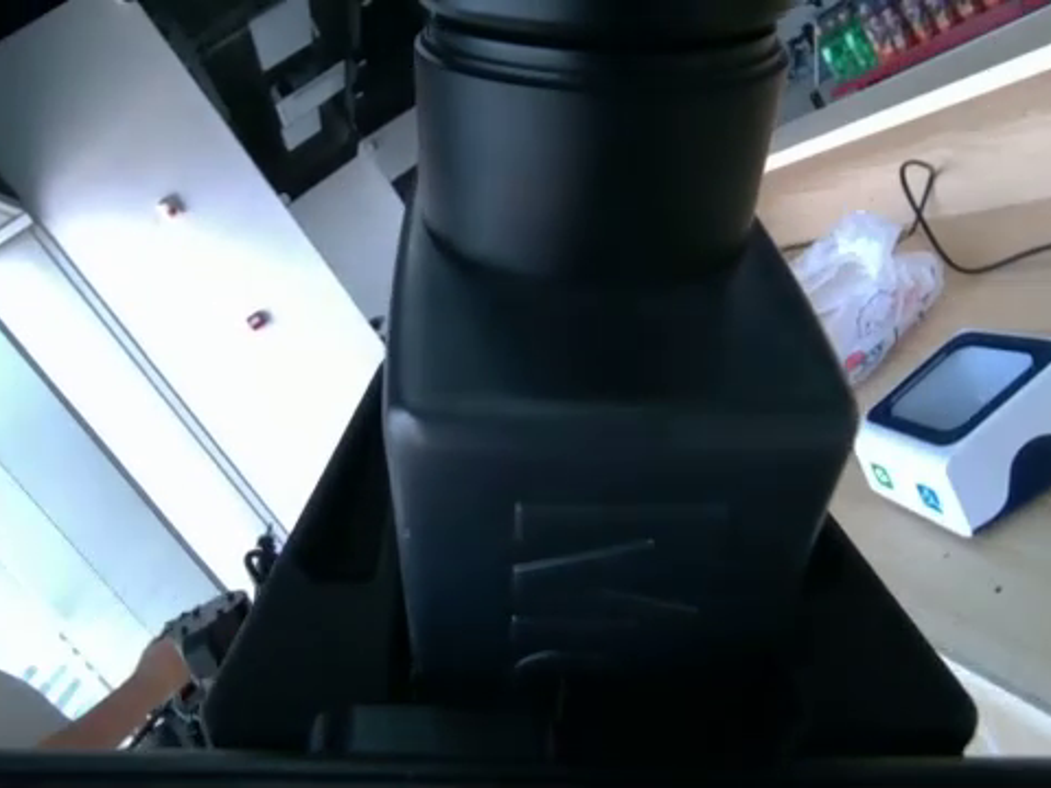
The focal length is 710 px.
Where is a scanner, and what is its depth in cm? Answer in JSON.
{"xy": [990, 427], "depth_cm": 39.2}
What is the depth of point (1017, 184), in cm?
73.6
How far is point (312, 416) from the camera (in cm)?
355.4
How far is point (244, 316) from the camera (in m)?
3.447
